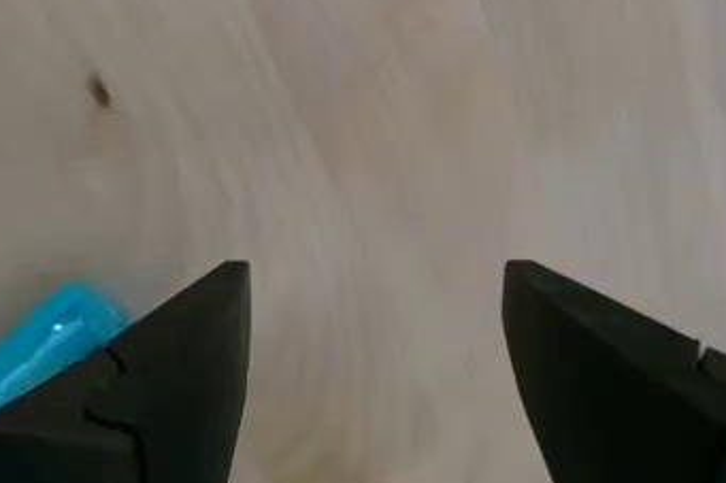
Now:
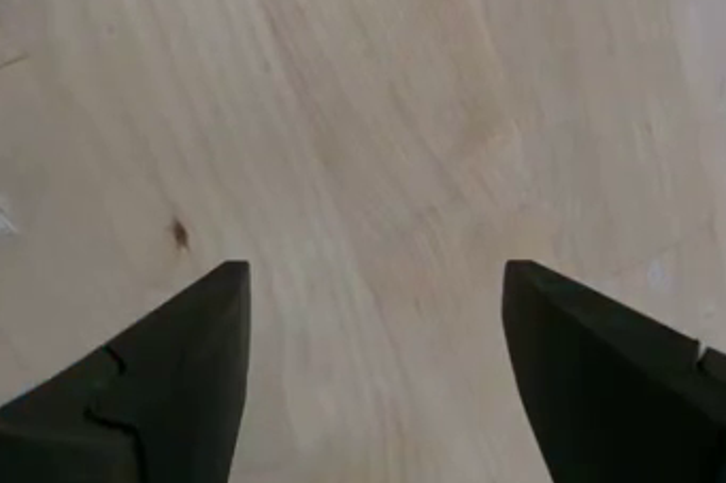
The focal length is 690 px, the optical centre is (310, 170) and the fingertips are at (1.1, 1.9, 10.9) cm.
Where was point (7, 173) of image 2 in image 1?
out of view
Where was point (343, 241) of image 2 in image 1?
[289, 108]
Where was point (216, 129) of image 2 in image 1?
out of view
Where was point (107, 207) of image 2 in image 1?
[13, 65]
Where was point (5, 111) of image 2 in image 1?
out of view
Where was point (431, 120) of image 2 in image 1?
out of view
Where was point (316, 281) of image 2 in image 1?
[262, 155]
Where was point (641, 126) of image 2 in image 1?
out of view
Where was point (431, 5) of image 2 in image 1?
out of view
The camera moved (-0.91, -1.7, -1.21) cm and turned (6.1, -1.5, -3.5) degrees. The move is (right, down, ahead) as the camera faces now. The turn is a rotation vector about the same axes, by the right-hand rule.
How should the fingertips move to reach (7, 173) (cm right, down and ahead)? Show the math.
In image 1: out of view, so can't triangulate
Estimated depth ≈ 13.8 cm
Right of the camera = (x − centre x) × depth ÷ focal length = (7 − 310) × 13.8 ÷ 690 = -6.1 cm
Down from the camera = (y − centre y) × depth ÷ focal length = (173 − 170) × 13.8 ÷ 690 = 0.1 cm
From the fingertips = (right, down, depth) − fingertips = (-6.1, 0.1, 13.8) − (1.1, 1.9, 10.9) = (-7.2, -1.8, 2.9) cm
Would the fingertips close on that exact spot? no
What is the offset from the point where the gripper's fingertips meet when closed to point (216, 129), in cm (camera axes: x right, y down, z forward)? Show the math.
In image 1: out of view, so can't triangulate
Estimated depth ≈ 14.7 cm
Right of the camera = (x − centre x) × depth ÷ focal length = (216 − 310) × 14.7 ÷ 690 = -2.0 cm
Down from the camera = (y − centre y) × depth ÷ focal length = (129 − 170) × 14.7 ÷ 690 = -0.9 cm
From the fingertips = (right, down, depth) − fingertips = (-2.0, -0.9, 14.7) − (1.1, 1.9, 10.9) = (-3.1, -2.8, 3.8) cm
Would the fingertips close on that exact spot? no
